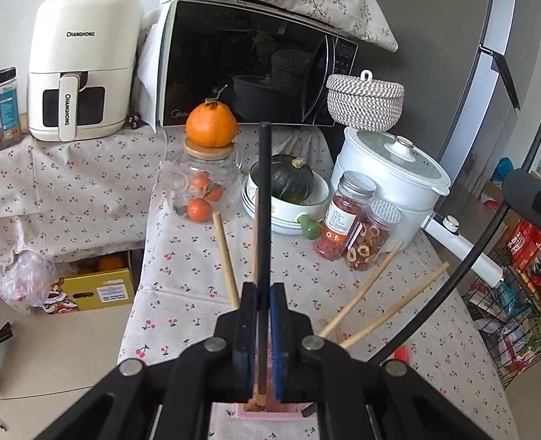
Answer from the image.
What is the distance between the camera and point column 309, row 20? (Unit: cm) 44.6 cm.
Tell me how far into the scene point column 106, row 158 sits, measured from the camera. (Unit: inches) 18.0 in.
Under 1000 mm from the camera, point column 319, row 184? Yes.
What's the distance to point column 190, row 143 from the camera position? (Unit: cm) 39.9 cm.
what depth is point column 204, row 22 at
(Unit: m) 0.356 m.
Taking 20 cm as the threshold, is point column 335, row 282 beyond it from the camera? Yes.
